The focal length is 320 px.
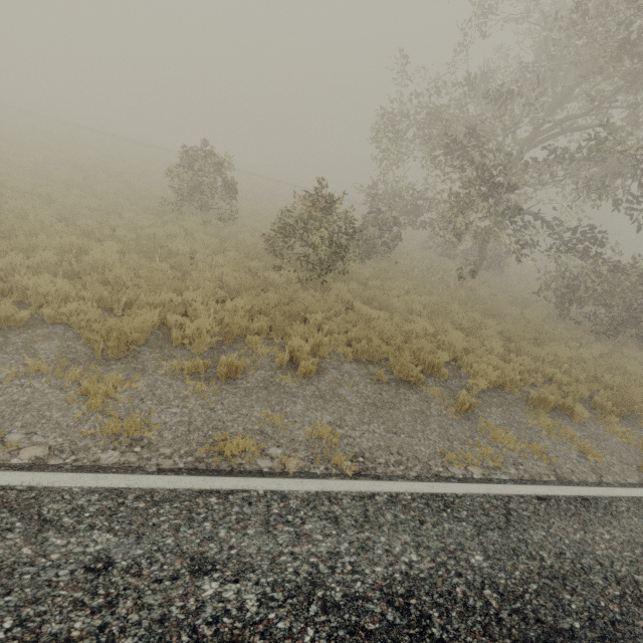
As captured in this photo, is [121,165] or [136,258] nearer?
[136,258]

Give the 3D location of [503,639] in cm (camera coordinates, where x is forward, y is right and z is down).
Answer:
(296, 168, 292)

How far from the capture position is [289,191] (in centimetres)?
3319

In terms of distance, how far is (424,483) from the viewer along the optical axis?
4.43 metres

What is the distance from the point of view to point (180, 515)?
10.6 feet

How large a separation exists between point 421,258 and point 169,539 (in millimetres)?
18521

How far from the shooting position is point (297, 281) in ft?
36.1

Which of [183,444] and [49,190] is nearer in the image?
[183,444]

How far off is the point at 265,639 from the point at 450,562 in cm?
208

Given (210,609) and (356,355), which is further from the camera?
(356,355)

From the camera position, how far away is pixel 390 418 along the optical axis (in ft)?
18.8

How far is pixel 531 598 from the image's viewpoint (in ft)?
11.0

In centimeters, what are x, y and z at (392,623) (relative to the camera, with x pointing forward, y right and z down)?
(285, 63, 268)

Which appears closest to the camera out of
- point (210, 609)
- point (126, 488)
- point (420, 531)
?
point (210, 609)

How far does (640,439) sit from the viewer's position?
734 cm

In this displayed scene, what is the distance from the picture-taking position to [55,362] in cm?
486

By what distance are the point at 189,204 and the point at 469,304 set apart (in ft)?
43.2

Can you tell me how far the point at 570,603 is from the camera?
342 cm

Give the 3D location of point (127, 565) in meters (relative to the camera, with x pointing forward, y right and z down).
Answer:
(2.75, -1.66, 2.08)

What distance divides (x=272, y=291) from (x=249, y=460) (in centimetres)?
598

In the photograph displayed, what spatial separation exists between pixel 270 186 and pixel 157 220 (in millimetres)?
23547

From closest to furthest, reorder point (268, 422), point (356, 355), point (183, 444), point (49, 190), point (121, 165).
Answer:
1. point (183, 444)
2. point (268, 422)
3. point (356, 355)
4. point (49, 190)
5. point (121, 165)
